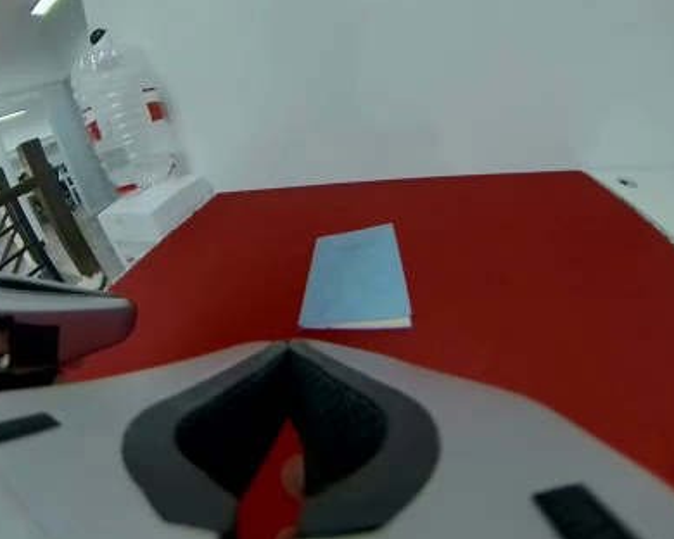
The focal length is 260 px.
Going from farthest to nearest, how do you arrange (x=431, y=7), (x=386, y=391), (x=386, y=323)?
(x=431, y=7) → (x=386, y=323) → (x=386, y=391)

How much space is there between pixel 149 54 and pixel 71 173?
4493 millimetres

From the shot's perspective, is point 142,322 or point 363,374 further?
point 142,322

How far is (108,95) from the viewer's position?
1.438 ft

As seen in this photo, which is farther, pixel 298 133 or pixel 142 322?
pixel 298 133

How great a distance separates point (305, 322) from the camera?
374 mm

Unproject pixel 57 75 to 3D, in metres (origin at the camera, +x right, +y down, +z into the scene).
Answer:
(-4.269, -2.849, 1.856)

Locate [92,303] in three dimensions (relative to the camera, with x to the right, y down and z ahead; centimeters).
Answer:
(-12.2, 2.4, 10.0)

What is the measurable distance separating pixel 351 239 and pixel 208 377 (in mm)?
459

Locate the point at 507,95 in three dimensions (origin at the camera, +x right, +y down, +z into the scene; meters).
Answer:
(0.462, -0.412, 0.540)

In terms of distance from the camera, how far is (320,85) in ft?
1.908

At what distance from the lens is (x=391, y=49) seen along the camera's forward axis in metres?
0.507

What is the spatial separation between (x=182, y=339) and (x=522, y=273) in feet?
1.768

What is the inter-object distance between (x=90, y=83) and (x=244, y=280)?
28.21 inches

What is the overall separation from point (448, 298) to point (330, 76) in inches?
23.19

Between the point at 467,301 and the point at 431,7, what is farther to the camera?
the point at 431,7

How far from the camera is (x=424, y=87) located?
55.9cm

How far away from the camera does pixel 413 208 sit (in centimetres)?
59.4

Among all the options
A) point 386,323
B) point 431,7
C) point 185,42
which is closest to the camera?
point 386,323

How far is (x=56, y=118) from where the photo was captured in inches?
88.50

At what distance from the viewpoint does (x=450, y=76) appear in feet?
1.752

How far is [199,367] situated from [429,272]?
0.404 metres

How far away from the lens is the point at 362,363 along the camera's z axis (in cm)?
9.0
